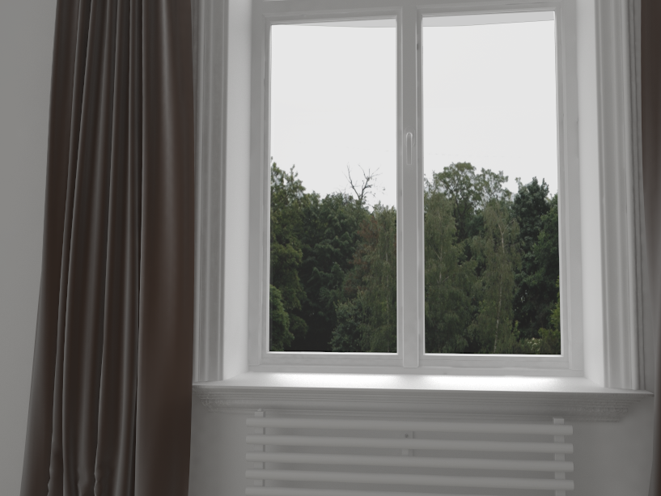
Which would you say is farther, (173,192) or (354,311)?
(354,311)

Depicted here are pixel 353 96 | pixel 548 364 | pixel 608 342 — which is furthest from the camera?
pixel 353 96

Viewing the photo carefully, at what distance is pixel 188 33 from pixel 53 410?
3.85ft

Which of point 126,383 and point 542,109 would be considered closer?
point 126,383

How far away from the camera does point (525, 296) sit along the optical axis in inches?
93.7

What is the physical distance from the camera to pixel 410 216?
2.42 m

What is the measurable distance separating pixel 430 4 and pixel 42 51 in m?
1.29

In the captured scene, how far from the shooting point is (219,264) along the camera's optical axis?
2202 millimetres

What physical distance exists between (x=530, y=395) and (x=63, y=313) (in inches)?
53.1

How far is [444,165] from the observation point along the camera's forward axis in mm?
2451

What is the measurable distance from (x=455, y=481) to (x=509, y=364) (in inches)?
21.9

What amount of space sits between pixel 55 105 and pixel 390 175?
3.58ft

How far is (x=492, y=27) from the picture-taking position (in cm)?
246

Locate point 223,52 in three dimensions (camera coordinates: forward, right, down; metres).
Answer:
(2.25, -0.33, -0.61)

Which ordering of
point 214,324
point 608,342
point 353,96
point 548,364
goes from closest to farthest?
point 608,342 < point 214,324 < point 548,364 < point 353,96

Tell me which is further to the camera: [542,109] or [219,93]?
[542,109]

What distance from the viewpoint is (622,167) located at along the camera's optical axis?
202cm

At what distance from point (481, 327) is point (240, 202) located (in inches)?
35.7

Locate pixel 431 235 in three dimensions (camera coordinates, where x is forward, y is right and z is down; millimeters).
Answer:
(2442, 345, -44)

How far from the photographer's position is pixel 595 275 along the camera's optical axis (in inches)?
83.4

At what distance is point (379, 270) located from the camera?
2.46 metres

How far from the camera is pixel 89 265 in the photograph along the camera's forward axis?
2104 millimetres

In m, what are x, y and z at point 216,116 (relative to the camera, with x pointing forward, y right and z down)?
(2.23, -0.35, -0.41)
